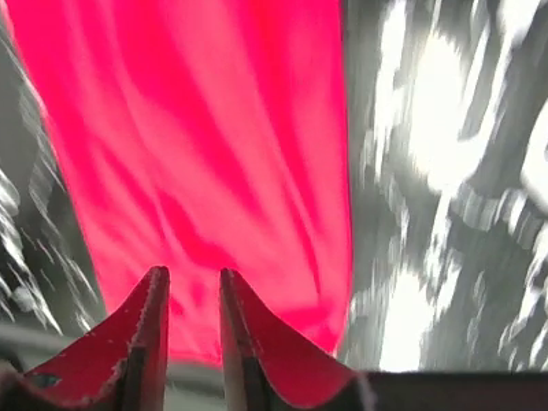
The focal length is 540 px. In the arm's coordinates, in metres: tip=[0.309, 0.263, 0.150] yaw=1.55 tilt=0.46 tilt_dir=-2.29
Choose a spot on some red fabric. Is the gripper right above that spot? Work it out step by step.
Red fabric: pixel (173, 0)
Where the gripper would land: (296, 104)
Gap right in the image ≈ -0.061 m
Gap up in the image ≈ 0.044 m
Image right, in the arm's axes = (cos(yaw), sin(yaw)) = (cos(1.55), sin(1.55)) = (0.021, 1.000)
Image up, in the arm's axes = (-sin(yaw), cos(yaw)) = (-1.000, 0.021)
Move = gap right * image right + gap up * image up = -0.061 * (0.021, 1.000) + 0.044 * (-1.000, 0.021) = (-0.045, -0.060) m
New position = tip + move = (0.309, 0.263) + (-0.045, -0.060) = (0.264, 0.203) m
Distance to move = sqrt((-0.045)^2 + (-0.060)^2) = 0.075 m
Lined up (within 0.02 m)? 0.075 >= 0.02, so no
